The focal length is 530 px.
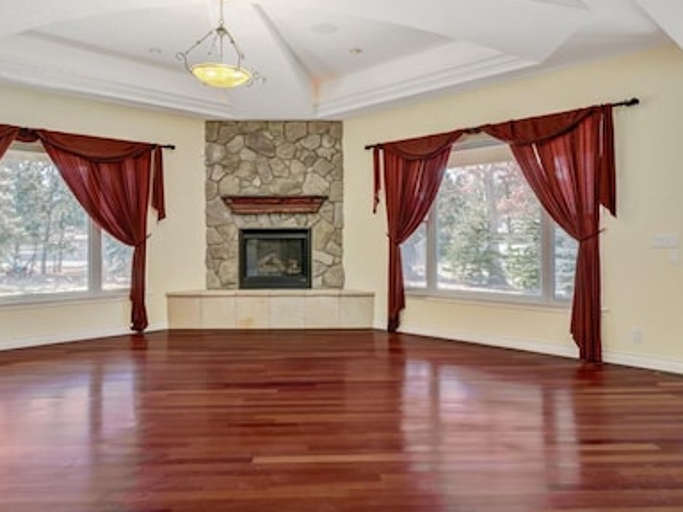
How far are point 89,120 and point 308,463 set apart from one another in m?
5.08

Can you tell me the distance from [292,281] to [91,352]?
99.8 inches

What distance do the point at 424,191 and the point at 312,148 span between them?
1.73 metres

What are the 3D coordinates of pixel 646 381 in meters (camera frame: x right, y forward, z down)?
(2.37, 4.04, 0.97)

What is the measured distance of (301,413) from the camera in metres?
3.43

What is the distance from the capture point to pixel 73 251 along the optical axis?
20.4 ft

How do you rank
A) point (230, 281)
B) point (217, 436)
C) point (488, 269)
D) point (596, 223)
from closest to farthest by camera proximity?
point (217, 436) → point (596, 223) → point (488, 269) → point (230, 281)

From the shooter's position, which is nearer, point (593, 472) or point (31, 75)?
point (593, 472)

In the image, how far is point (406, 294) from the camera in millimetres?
6403

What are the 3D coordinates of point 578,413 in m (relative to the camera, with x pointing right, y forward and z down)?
(1.51, 3.32, 1.00)

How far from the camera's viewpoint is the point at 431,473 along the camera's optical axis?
2493 mm

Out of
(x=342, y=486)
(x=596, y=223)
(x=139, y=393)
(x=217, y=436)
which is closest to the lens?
(x=342, y=486)

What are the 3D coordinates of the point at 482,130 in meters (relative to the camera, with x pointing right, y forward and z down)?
(1.48, 5.46, -1.30)

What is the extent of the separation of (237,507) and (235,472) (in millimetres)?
351

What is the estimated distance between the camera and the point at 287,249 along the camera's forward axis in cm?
709

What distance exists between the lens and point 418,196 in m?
6.10

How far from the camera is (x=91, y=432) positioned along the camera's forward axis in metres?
3.12

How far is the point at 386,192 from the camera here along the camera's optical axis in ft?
21.0

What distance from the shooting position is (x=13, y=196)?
5820 mm

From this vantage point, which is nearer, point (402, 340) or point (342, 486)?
point (342, 486)

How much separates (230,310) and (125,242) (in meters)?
1.48

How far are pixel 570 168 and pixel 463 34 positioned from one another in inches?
62.9

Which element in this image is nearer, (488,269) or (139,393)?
(139,393)
